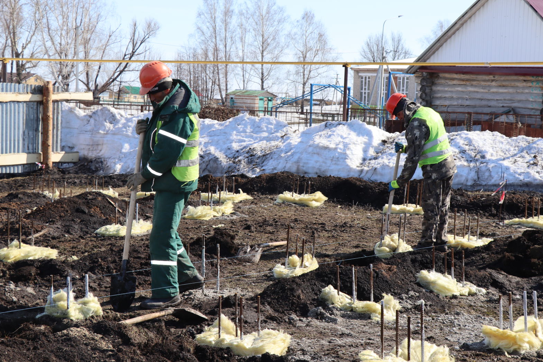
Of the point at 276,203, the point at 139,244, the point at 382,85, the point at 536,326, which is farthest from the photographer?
the point at 382,85

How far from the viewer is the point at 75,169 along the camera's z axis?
13.9 metres

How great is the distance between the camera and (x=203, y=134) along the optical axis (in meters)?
14.2

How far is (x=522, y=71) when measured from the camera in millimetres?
16117

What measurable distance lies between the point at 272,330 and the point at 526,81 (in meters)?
15.2

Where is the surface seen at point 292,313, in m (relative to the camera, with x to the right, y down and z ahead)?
(0.17, 1.06, 4.53)

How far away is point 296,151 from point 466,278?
7104mm

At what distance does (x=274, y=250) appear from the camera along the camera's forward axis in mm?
6606

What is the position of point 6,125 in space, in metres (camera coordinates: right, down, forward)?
(-5.69, -1.19, 12.36)

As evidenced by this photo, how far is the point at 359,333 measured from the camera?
4147 mm

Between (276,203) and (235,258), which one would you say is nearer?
(235,258)

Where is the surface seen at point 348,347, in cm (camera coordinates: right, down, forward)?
(52, 113, 386)

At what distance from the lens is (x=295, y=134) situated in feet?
43.2

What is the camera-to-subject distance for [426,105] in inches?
773

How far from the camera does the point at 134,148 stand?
14280 mm

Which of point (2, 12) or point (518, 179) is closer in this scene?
point (518, 179)

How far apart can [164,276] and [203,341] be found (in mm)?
904

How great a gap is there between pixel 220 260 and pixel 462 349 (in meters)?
2.92

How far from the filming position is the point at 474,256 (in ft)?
20.0

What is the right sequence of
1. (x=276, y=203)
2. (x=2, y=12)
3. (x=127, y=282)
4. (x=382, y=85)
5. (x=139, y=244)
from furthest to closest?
1. (x=2, y=12)
2. (x=382, y=85)
3. (x=276, y=203)
4. (x=139, y=244)
5. (x=127, y=282)

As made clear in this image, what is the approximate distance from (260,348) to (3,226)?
16.2ft

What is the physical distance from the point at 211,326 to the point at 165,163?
1.26m
